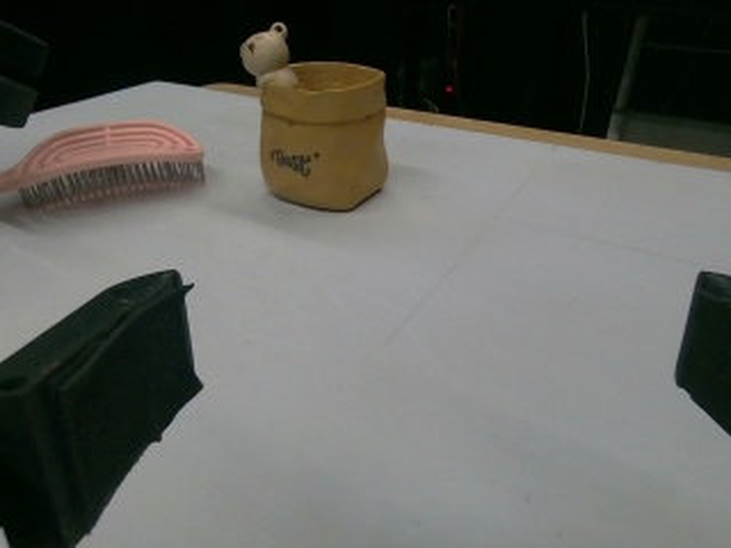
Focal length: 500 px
Query: Which one is less deep in the scene, the point at x=154, y=147 or the point at x=407, y=90? Answer in JSON.
Result: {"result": "point at x=154, y=147"}
Query: How far is the point at x=275, y=44 from me, looking through this camera? Give it in inches. Answer in JSON.
Result: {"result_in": 11.4}
Query: Verify: the point at x=693, y=206 has smaller depth from the camera than the point at x=177, y=108. Answer in JSON.
Result: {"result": true}
Query: Compute the depth of the point at x=35, y=74 in camera coordinates. Give it in inches. Answer in JSON.
Result: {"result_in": 13.7}
Query: Please determine how far apart the point at x=177, y=108 and the point at x=154, y=147 are. Give it in inches. Answer in JSON.
Result: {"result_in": 8.3}
Query: At what distance from the camera does the point at x=298, y=204 appear? Give it in inches. Answer in JSON.
Result: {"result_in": 13.1}
